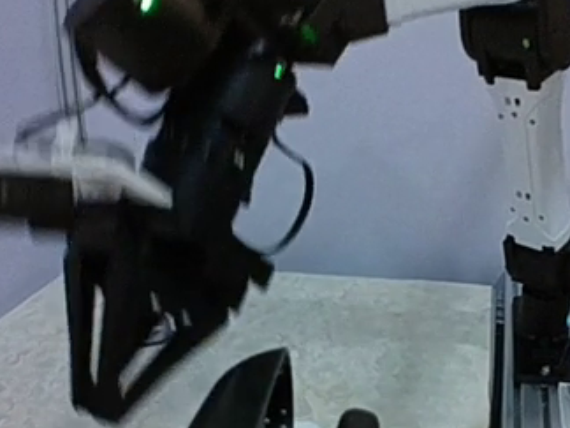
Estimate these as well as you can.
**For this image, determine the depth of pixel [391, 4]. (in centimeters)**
33.7 cm

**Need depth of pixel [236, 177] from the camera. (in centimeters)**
29.3 cm

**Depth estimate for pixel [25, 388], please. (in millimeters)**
654 mm

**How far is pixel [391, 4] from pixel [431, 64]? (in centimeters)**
50.2 cm

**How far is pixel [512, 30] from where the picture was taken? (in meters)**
0.450 m

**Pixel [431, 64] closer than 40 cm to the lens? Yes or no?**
no

